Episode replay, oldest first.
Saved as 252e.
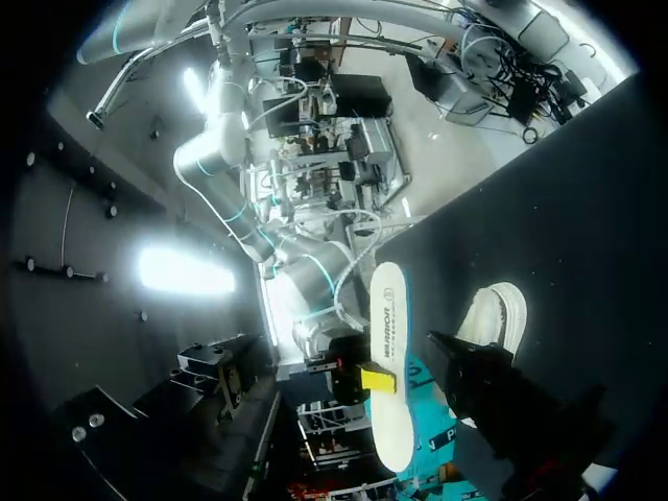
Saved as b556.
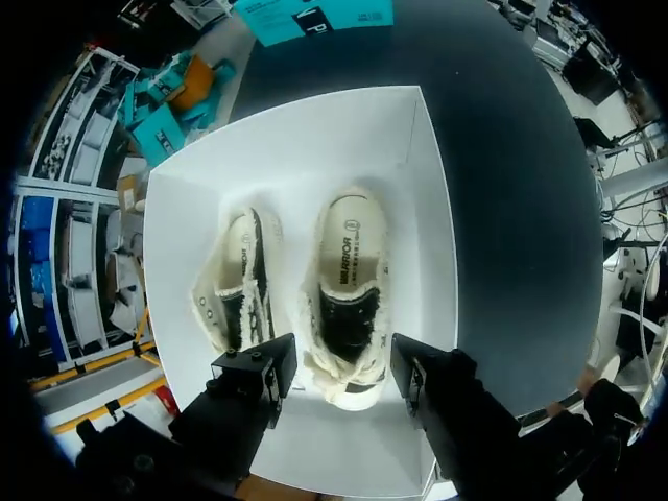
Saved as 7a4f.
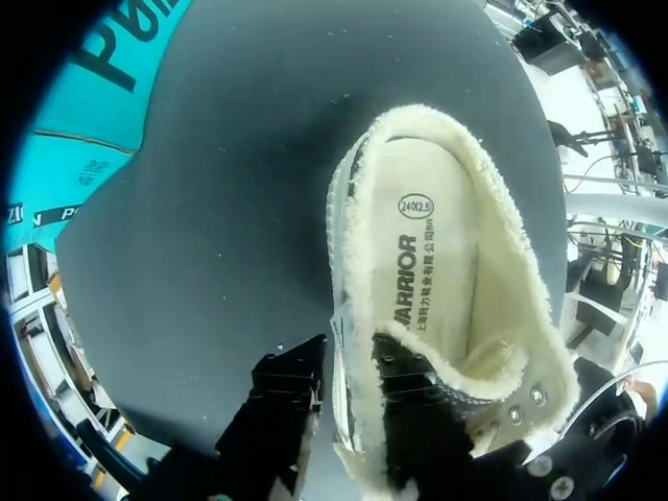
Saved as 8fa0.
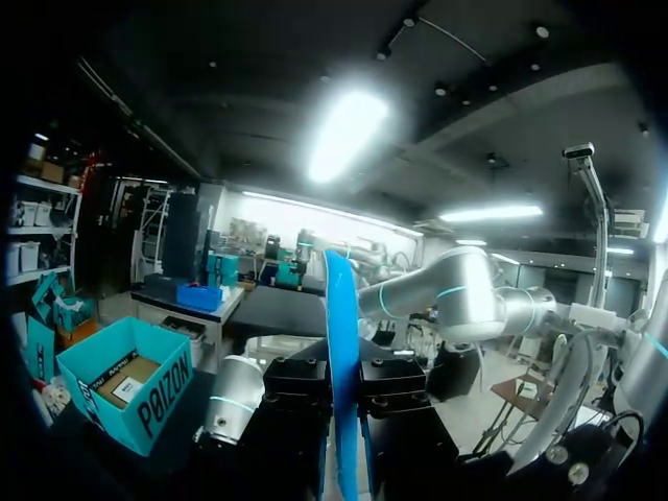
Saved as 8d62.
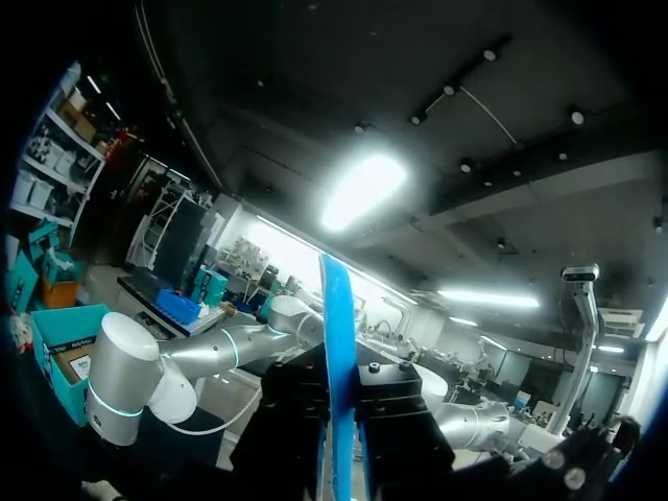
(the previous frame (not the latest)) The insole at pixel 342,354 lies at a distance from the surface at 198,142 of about 168.1 in.
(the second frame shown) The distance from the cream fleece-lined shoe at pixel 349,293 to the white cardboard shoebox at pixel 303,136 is 6.0 in.
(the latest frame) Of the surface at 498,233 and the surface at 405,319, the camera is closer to the surface at 498,233.
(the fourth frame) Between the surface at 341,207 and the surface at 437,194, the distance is 79.3 in.
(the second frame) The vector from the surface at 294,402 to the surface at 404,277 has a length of 9.9 in.
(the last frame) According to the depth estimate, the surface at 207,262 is 70.0 in from the camera.
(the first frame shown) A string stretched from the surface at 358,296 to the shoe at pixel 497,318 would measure 46.9 in.
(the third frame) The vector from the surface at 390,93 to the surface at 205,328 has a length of 7.9 in.
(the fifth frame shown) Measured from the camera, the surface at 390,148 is 74.7 in away.
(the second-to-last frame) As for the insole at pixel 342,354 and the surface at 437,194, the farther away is the surface at 437,194.
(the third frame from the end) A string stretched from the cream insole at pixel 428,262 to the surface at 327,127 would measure 3.8 in.
